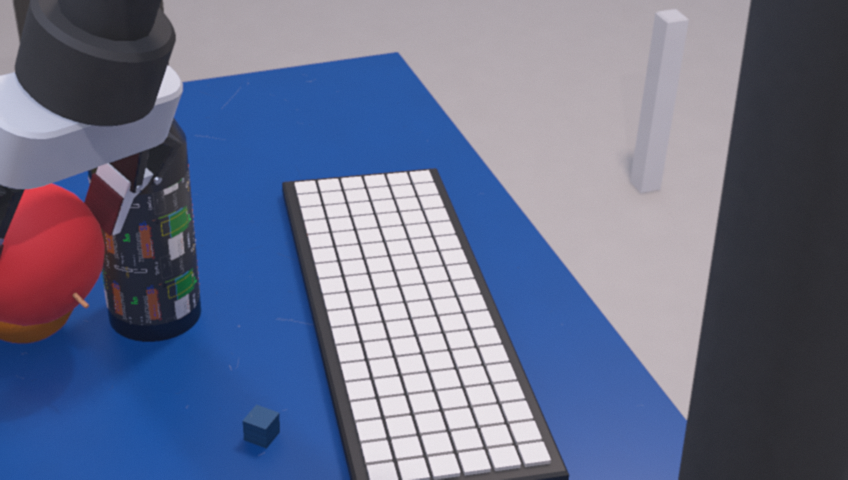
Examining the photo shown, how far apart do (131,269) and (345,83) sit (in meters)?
0.412

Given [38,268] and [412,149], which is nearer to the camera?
[38,268]

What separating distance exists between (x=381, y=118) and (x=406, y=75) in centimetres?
8.8

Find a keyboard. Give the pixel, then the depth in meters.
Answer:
(413, 335), 0.862 meters

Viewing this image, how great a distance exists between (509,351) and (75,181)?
410mm

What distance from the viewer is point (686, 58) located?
10.070 feet

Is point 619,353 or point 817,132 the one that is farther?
point 619,353

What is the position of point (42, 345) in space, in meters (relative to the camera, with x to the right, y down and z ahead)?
(-0.263, 0.073, 0.865)

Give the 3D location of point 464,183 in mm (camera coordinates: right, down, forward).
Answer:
(34, -47, 1053)

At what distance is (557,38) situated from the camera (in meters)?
3.138

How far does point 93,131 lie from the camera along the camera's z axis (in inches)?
23.62

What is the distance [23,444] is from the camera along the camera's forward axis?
787mm

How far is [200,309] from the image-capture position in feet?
2.942

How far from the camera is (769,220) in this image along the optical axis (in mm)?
284

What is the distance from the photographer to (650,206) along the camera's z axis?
99.25 inches

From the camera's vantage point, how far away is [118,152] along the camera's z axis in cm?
62.9

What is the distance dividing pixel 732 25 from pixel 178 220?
264.3 centimetres

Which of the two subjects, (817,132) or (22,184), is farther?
(22,184)
